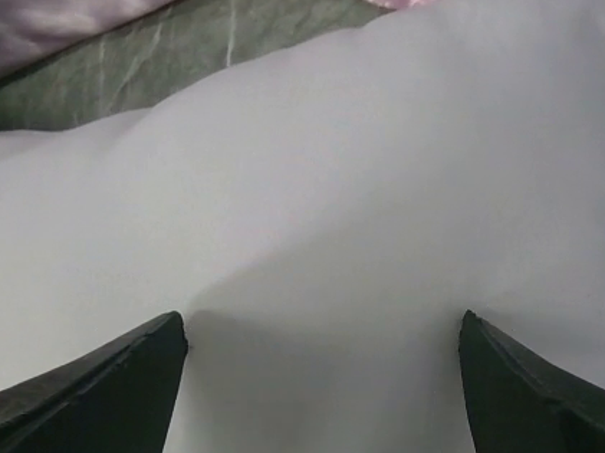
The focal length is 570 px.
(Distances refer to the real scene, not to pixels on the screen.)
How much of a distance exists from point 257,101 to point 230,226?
1.62 inches

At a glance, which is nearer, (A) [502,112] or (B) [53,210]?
(A) [502,112]

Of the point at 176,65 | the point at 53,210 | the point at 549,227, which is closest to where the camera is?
the point at 549,227

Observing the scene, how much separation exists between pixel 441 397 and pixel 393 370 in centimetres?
1.4

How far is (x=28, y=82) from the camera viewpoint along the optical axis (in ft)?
1.424

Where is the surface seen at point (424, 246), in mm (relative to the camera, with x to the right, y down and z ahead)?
(31, 5, 141)

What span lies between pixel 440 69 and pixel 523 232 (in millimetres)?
51

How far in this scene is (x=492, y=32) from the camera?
157mm

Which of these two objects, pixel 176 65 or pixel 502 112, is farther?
pixel 176 65

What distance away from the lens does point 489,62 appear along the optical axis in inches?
6.02

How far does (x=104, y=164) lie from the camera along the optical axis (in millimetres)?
190

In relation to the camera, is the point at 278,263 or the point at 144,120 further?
the point at 144,120

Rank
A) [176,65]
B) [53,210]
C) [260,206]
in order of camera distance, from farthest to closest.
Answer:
[176,65] → [53,210] → [260,206]

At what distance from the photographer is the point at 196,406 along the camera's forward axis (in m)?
0.152

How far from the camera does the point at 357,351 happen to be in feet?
0.470

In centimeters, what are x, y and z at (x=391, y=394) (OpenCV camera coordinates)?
(2.3, 4.3, 14.1)

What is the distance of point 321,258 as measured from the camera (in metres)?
0.147

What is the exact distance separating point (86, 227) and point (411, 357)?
108 mm

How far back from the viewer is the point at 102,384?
102 mm

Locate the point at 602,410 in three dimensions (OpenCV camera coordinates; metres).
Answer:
(0.046, 0.028, 0.081)

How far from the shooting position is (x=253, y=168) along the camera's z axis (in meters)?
0.162

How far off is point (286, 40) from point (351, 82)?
179mm

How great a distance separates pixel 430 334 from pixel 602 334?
0.041 meters
